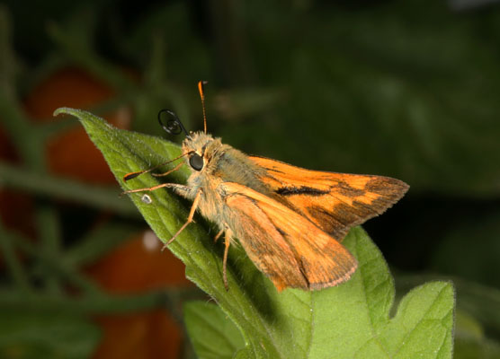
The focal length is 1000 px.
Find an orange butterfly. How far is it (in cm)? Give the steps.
Location: (277, 208)
Edge pixels: (129, 173), (344, 232)
Apparent size = √((344 − 129)² + (232 − 173)²) = 223 px
Physical size ≈ 1.9 cm
Distance = focal length × physical size / apparent size = 1000 × 1.9 / 223 = 8.5 cm
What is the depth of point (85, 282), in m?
0.122
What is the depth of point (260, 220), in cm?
8.3
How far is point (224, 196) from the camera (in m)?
0.085
